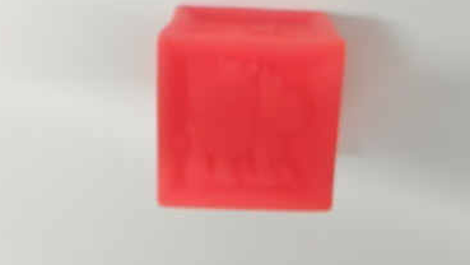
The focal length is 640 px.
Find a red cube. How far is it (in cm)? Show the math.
Location: (250, 78)
Opposite edges: (158, 105), (338, 112)
Span in the image = √((338 − 158)² + (112 − 105)²) = 180 px
Actual span ≈ 5.3 cm
Depth = focal length × actual span / span in the image = 640 × 5.3 / 180 = 18.8 cm
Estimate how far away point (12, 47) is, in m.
0.237
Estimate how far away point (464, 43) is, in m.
0.235
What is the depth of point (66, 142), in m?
0.247
